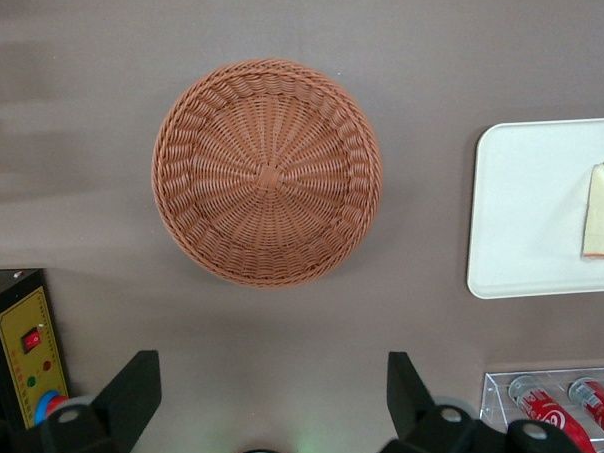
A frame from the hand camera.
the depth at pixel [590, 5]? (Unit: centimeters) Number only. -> 50.0
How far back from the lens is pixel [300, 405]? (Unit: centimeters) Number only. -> 66.0
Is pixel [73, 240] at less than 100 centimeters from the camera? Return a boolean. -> true
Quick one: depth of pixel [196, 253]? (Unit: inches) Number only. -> 20.6
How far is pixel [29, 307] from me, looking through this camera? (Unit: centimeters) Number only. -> 54.6
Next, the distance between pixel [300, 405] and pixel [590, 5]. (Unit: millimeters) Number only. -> 718
